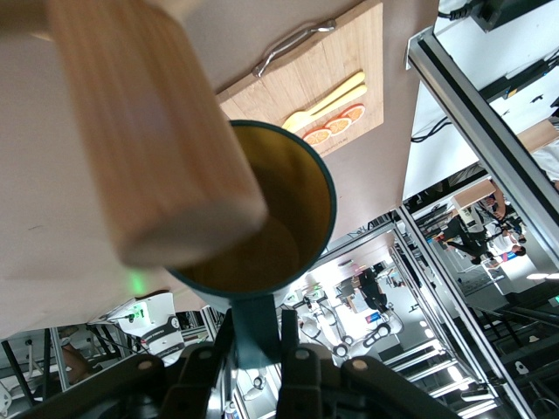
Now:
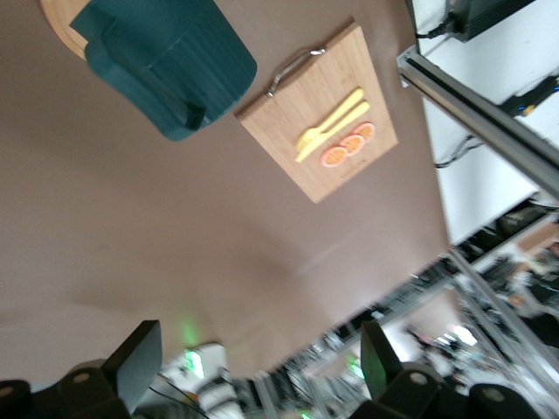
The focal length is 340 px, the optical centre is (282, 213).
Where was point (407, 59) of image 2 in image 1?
[419, 41]
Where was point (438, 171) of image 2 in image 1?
[412, 144]
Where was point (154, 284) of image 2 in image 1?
[100, 253]
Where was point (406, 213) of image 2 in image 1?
[371, 179]
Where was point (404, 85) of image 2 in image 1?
[407, 67]
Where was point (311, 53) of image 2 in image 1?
[317, 30]
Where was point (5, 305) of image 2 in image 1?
out of view
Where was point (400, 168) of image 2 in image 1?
[377, 143]
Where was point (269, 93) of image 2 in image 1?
[258, 74]
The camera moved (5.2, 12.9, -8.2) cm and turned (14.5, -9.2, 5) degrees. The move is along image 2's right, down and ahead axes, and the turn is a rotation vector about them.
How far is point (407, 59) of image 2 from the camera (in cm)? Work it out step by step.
Match in image 1: (419, 41)
Lens distortion: small
With the camera's turn undone = (419, 41) rotated by (-14.5, 9.2, -5) degrees = (458, 117)
Disparity in y = 117 − 59 = 58 px
Pixels from centre = 117 − 213 = -96 px
Depth = (focal length × move down − pixels from centre × move ahead) / disparity = (340 × 12.9 − (-96) × (-8.2)) / 58 = (4386 − 787.2) / 58 = 3598.8 / 58 = 62.0 cm
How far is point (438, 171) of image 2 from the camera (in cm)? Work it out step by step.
Match in image 1: (412, 144)
Lens distortion: small
With the camera's turn undone = (412, 144) rotated by (-14.5, 9.2, -5) degrees = (472, 215)
Disparity in y = 215 − 171 = 44 px
Pixels from centre = 215 − 213 = 2 px
Depth = (focal length × move down − pixels from centre × move ahead) / disparity = (340 × 12.9 − 2 × (-8.2)) / 44 = (4386 − (-16.4)) / 44 = 4402.4 / 44 = 100.1 cm
